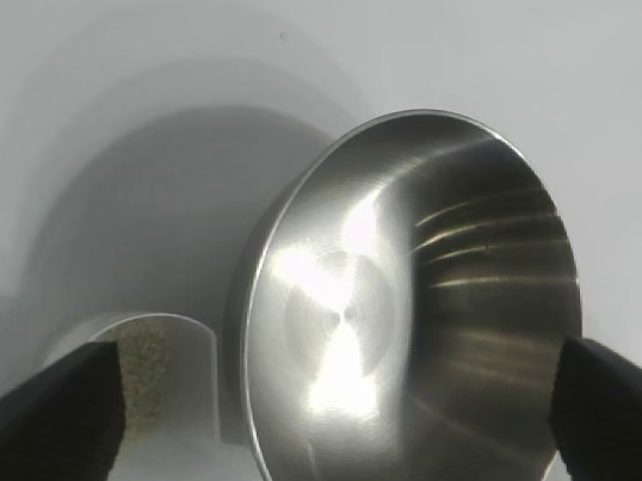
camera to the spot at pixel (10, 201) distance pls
About 0.290 meters from the camera.
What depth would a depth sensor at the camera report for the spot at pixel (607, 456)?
0.102 meters from the camera.
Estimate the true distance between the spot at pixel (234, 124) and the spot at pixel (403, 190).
It's about 0.102 meters.
